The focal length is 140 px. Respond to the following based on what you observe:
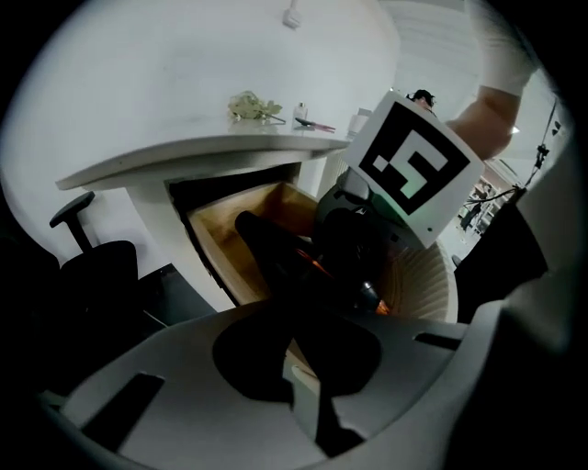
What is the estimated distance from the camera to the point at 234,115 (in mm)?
345

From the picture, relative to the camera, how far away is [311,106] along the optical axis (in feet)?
2.19

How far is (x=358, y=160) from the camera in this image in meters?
0.10

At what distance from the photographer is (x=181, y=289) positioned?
31.41 inches

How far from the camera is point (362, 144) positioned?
3.38 inches

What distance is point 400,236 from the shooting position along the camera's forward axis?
0.12 metres
